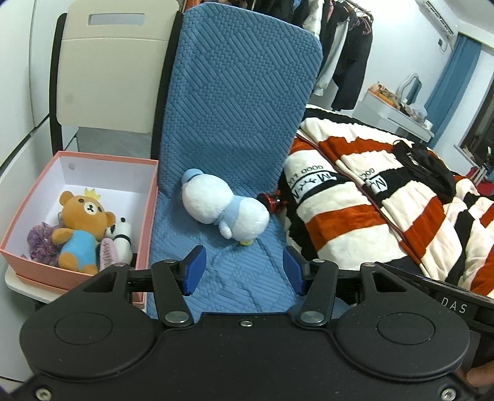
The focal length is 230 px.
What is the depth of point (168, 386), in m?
0.04
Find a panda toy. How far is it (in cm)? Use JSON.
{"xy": [123, 236], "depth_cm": 47.0}
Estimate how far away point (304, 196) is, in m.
0.67
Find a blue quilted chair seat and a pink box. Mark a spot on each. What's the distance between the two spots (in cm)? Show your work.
Blue quilted chair seat: pixel (247, 278), depth: about 54.8 cm
Pink box: pixel (56, 269), depth: about 30.1 cm
Gap across the image: about 35.5 cm
Depth gap = 54.8 - 30.1 = 24.7 cm
Total distance = sqrt(gap across the image^2 + depth gap^2) = sqrt(35.5^2 + 24.7^2) = 43.2 cm
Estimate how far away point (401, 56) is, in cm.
205.5
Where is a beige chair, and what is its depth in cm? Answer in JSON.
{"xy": [108, 77], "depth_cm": 45.5}
